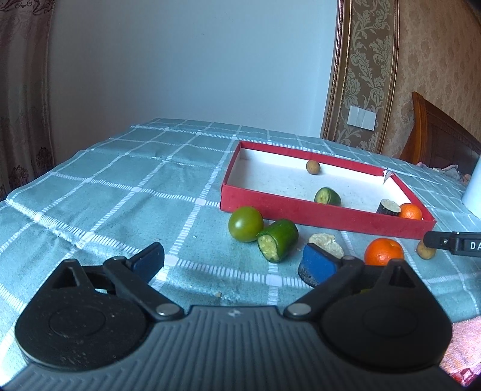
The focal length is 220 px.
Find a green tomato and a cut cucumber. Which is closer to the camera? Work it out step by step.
Green tomato: at (246, 223), depth ≈ 20.0 cm
Cut cucumber: at (276, 239), depth ≈ 17.9 cm
Comparison: 17.9 < 20.0
Closer to the camera: cut cucumber
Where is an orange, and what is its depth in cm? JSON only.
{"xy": [381, 250], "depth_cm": 17.4}
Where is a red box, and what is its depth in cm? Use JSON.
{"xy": [268, 178], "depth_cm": 34.3}
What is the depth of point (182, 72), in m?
0.77
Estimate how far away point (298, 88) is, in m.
0.84
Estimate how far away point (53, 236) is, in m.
0.17
